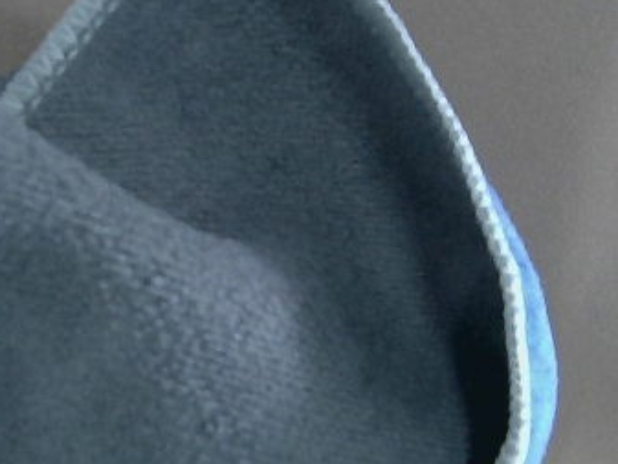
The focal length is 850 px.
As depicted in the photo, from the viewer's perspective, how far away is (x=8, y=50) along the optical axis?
0.163 m

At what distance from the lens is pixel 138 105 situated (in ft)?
0.529

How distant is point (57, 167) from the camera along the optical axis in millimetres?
131

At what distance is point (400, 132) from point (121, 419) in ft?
0.253

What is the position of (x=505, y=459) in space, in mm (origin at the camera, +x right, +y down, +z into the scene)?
(32, 38, 144)

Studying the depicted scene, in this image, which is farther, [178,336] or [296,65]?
[296,65]

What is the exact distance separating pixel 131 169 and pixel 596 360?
0.361 ft

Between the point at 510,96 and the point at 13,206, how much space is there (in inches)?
4.22

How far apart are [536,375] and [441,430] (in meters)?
0.021

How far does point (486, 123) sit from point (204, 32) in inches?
2.46

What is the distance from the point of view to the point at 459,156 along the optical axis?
165 millimetres

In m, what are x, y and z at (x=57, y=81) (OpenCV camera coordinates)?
(-0.047, -0.029, 0.157)

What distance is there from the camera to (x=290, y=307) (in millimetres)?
147

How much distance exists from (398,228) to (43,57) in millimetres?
76

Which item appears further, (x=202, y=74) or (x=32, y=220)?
(x=202, y=74)

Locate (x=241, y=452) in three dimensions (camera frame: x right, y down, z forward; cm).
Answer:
(-1.1, 3.6, 13.7)

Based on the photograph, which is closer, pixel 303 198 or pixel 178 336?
pixel 178 336

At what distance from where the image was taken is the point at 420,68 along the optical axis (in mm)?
166

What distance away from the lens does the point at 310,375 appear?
0.145 m

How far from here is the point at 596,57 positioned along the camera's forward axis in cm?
18.7

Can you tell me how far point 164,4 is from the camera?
163 millimetres
